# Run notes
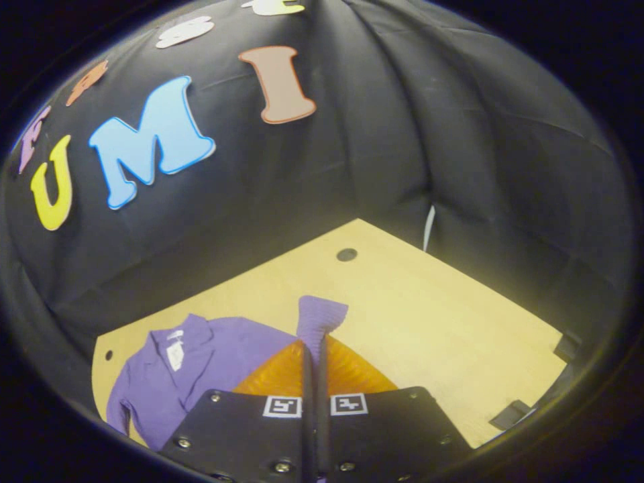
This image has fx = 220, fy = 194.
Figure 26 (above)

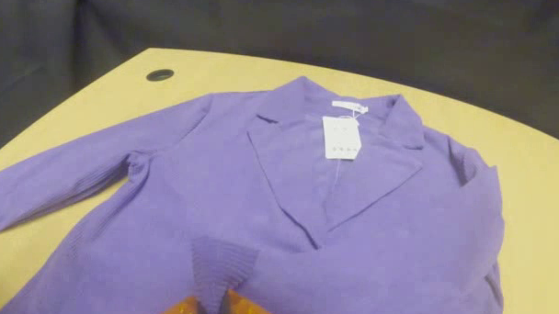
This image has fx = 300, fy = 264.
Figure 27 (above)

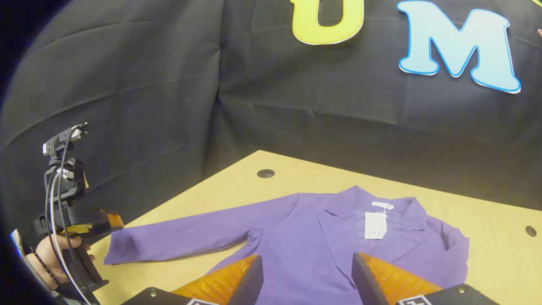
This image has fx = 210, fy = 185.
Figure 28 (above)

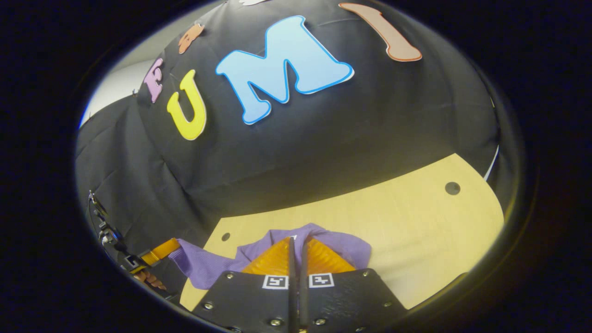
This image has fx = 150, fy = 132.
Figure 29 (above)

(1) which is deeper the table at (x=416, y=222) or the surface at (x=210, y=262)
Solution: the table at (x=416, y=222)
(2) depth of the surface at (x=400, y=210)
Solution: 30.2 cm
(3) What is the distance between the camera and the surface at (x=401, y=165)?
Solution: 37.6 cm
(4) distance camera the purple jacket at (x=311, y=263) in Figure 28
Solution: 28.7 cm
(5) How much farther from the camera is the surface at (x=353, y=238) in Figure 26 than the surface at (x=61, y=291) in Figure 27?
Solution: 41.9 cm
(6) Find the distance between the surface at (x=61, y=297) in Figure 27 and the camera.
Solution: 16.2 cm
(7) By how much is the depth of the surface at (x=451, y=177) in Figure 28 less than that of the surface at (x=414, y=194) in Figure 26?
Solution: 21.5 cm
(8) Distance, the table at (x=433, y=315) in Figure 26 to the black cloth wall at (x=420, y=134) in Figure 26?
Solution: 56.1 cm
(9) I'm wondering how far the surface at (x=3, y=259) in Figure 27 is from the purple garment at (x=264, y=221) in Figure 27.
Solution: 27.2 cm
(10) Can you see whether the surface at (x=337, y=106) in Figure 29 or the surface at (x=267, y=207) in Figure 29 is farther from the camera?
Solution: the surface at (x=267, y=207) in Figure 29
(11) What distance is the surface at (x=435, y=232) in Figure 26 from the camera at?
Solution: 68.9 cm
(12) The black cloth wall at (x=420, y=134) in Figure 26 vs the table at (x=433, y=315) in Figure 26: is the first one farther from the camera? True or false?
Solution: true
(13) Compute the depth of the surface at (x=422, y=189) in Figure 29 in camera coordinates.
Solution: 30.6 cm
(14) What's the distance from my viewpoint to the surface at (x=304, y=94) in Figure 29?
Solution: 32.2 cm
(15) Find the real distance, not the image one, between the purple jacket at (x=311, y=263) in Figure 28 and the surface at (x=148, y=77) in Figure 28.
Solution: 97.3 cm
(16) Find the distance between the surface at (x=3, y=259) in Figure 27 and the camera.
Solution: 18.0 cm
